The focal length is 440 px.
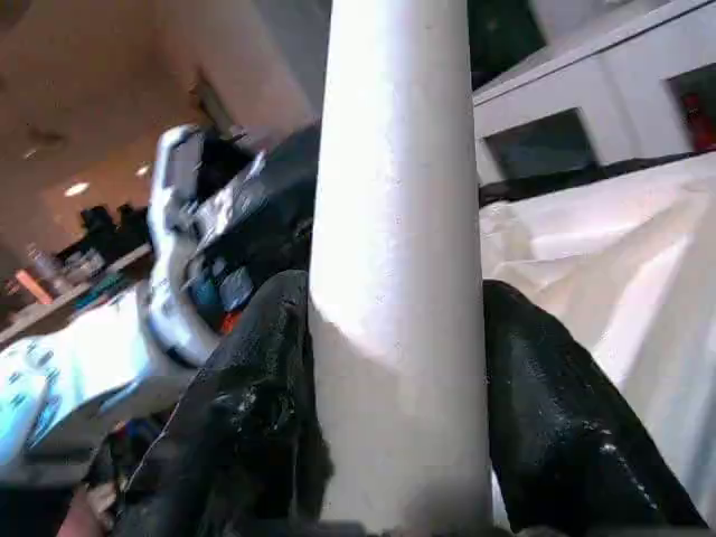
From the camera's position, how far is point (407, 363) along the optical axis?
8.4 centimetres

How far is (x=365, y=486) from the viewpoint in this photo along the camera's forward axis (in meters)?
0.080

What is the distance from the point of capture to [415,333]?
3.38 inches

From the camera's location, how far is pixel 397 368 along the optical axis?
84 mm

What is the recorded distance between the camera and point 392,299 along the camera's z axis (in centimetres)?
8.8

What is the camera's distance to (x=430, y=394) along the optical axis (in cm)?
8.3

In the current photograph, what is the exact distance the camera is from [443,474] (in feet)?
0.260

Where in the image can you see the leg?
[397,225]
